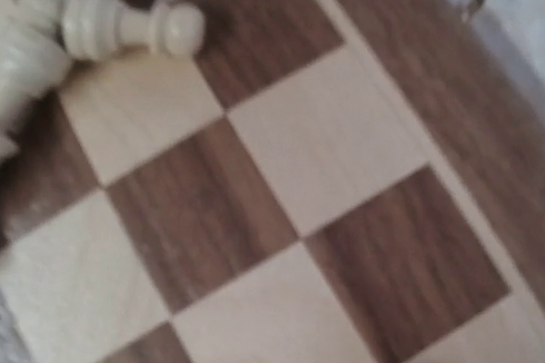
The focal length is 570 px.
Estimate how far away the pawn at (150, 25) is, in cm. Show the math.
Physical span: about 2.9 cm
Endpoints: (62, 25), (204, 25)
Span in pixels = 204 - 62 = 142 px
Depth = focal length * physical span / span in pixels = 570 * 2.9 / 142 = 11.6 cm
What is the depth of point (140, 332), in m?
0.108
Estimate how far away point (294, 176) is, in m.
0.113
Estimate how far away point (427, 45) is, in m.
0.117
